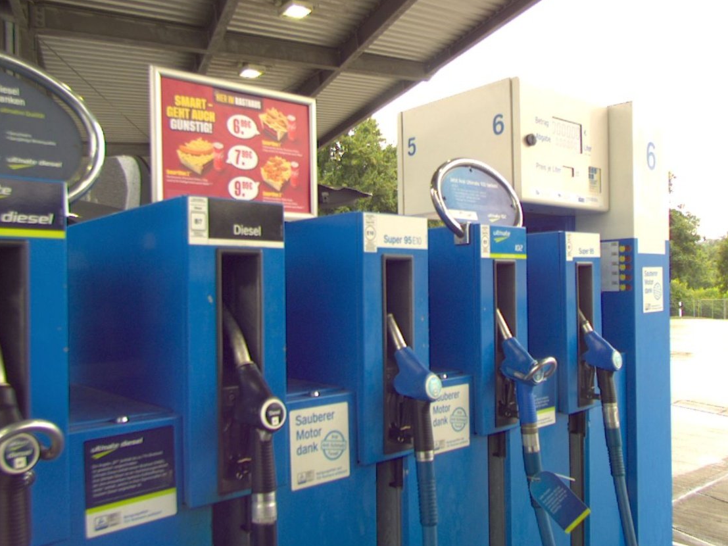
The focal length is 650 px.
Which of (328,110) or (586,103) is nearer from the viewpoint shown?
(328,110)

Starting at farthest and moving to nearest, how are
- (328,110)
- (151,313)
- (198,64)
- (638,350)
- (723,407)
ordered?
(638,350)
(723,407)
(151,313)
(328,110)
(198,64)

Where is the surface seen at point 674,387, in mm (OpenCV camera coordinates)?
(4726, 1684, 9868)

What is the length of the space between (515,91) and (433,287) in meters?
0.60

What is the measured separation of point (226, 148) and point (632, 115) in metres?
1.39

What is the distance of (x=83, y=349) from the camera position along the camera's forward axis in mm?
2306

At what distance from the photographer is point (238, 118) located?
144 cm

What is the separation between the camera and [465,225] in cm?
173

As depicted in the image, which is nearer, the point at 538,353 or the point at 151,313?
the point at 151,313

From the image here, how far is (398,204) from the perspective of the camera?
158cm

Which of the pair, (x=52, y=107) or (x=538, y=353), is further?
(x=538, y=353)

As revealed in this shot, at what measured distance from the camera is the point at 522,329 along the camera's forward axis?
26.0m

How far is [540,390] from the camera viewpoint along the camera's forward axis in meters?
10.00

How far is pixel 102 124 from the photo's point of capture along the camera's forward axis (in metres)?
1.12

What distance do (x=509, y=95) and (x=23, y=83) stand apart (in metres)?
1.41

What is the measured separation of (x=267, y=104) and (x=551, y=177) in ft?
2.49

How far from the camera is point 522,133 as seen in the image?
1.97m

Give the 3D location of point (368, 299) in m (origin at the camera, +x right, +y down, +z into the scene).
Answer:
(0.02, 0.08, 2.14)

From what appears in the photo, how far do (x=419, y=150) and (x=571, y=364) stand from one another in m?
11.9

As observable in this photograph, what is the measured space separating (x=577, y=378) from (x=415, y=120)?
32.4 ft

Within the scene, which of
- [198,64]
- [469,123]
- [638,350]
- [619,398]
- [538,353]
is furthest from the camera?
[638,350]

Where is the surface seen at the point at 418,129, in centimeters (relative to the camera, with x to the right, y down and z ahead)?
(19, -46, 222)

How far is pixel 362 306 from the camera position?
2126 millimetres
